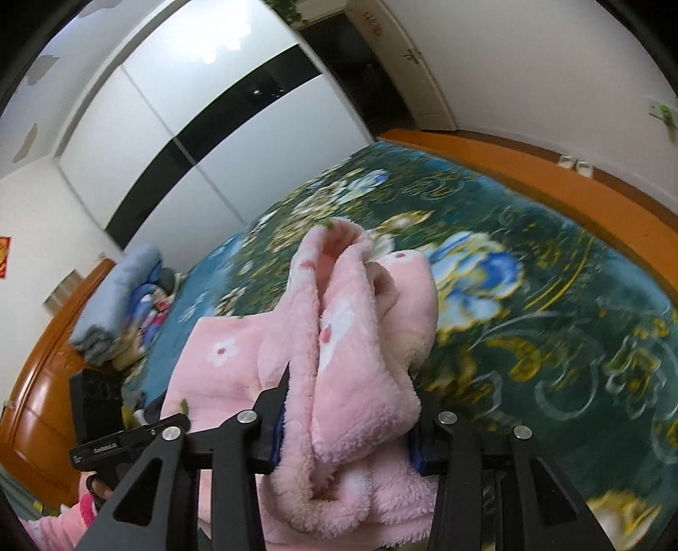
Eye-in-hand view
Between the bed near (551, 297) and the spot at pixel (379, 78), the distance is 346 centimeters.
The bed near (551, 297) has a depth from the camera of 22 centimeters.
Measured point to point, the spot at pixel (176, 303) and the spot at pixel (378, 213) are 128 centimeters apart.
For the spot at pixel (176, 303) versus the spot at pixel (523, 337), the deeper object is the spot at pixel (176, 303).
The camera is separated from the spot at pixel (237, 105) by 121 centimeters.
